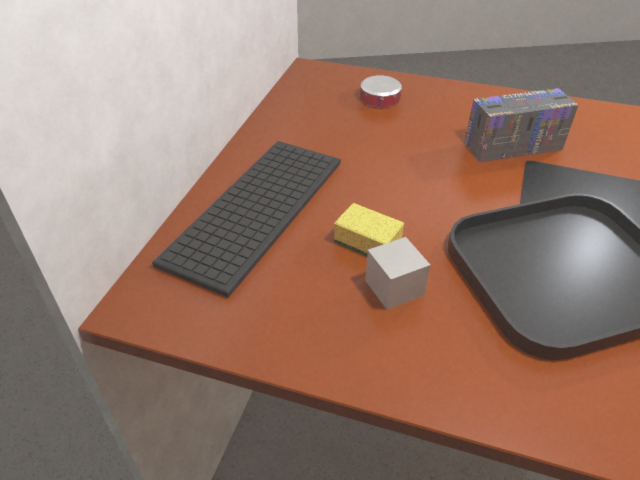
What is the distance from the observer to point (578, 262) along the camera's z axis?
800 millimetres

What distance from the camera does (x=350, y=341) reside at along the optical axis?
701 millimetres

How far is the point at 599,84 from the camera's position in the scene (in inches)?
114.27

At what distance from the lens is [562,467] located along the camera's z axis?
583 millimetres

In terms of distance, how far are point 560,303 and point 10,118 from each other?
0.69m

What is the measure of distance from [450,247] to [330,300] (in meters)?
0.20

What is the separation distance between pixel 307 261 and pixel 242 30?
1.546 ft

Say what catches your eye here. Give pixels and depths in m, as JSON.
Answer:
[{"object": "keyboard", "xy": [247, 219], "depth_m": 0.850}, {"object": "can", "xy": [380, 91], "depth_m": 1.117}]

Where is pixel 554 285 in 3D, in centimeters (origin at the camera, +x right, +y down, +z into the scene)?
(32.7, 6.3, 76.6)

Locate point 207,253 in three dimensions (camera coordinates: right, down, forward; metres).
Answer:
(-0.163, 0.020, 0.796)

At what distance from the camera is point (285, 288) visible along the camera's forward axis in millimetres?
768

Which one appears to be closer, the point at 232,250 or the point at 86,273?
the point at 86,273

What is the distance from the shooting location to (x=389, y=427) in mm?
636

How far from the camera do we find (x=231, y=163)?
99.0cm

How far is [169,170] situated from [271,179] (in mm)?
168

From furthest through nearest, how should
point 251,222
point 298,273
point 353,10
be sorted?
point 353,10, point 251,222, point 298,273

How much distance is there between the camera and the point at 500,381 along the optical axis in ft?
2.16

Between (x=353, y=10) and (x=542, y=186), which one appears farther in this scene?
(x=353, y=10)
